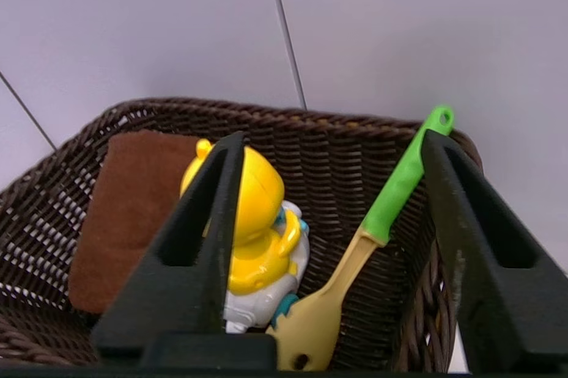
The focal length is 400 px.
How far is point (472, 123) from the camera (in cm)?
22.3
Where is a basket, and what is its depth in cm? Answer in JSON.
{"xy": [13, 225], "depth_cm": 28.8}
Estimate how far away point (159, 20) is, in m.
0.284
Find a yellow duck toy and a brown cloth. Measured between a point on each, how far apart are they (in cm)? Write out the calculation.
Yellow duck toy: pixel (263, 225), depth ≈ 22.8 cm
Brown cloth: pixel (128, 207), depth ≈ 29.1 cm
Difference in the image plane ≈ 10.4 cm
Depth difference = 29.1 − 22.8 = 6.3 cm
Total distance = √(difference in the image plane² + depth difference²) = √(10.4² + 6.3²) = 12.2 cm
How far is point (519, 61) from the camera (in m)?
0.193
